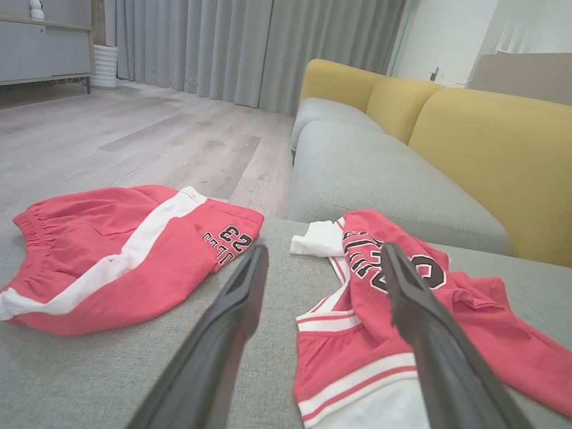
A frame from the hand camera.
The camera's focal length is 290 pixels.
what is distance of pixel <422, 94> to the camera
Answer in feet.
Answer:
About 5.2 ft.
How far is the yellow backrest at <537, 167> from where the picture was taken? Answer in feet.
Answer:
About 2.3 ft.
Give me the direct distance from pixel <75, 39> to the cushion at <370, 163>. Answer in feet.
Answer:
About 8.6 ft.
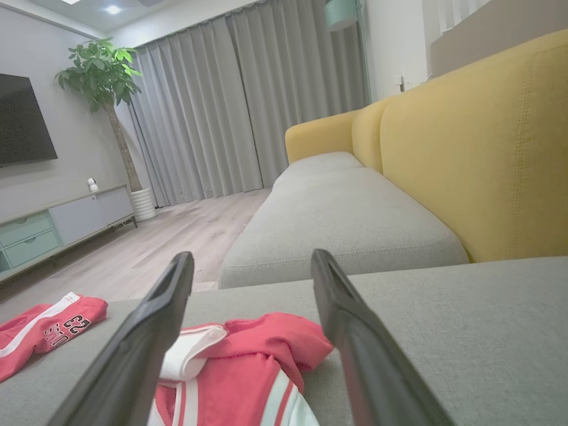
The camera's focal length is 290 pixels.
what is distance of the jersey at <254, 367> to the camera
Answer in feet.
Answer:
About 0.7 ft.
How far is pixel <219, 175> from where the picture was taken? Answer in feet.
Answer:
About 13.2 ft.
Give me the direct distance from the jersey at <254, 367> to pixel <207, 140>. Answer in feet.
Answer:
About 13.1 ft.
